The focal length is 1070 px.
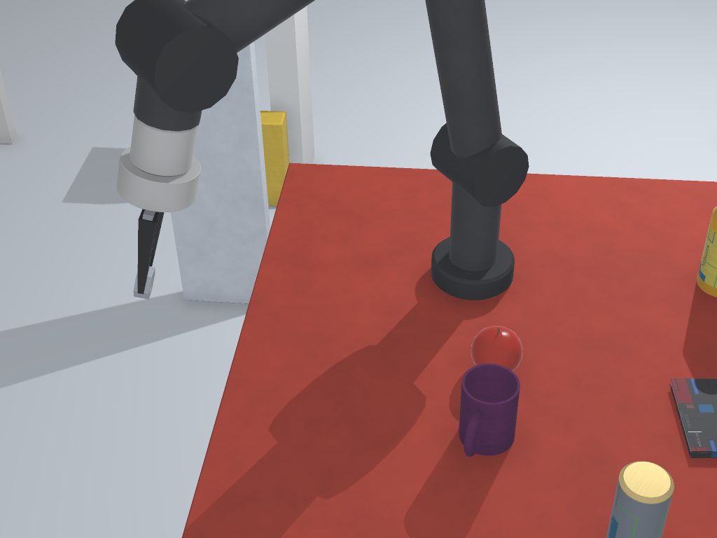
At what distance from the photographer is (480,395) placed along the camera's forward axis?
4.178 ft

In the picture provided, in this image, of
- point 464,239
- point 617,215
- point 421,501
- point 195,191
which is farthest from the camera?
point 617,215

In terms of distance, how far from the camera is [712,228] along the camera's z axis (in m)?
1.417

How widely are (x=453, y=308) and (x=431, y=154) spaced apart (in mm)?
213

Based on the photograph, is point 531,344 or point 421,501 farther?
point 531,344

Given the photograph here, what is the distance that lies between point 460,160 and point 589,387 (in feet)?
1.070

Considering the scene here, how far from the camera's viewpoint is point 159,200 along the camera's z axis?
3.570 feet

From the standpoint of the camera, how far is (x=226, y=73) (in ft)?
3.383

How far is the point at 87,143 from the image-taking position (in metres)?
2.969

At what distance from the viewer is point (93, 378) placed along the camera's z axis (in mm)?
2245

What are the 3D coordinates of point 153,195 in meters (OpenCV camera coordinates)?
(-0.208, -0.074, 1.084)

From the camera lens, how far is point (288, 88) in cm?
256.9

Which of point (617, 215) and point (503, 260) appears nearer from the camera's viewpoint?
point (503, 260)

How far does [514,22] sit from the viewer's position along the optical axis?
137.98 inches

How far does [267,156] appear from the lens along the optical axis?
262.2 centimetres

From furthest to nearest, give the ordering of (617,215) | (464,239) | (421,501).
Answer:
(617,215), (464,239), (421,501)

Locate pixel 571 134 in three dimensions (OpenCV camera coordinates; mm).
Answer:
(589, -371, 2960)

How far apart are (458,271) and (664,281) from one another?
0.293m

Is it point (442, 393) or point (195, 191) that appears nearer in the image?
point (195, 191)

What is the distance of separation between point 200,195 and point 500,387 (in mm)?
1142

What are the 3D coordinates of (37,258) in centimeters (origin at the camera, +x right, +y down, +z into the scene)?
(-77.2, -2.6, 257.0)

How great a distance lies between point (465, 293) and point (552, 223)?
22.8 cm

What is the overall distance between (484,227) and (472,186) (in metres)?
0.092
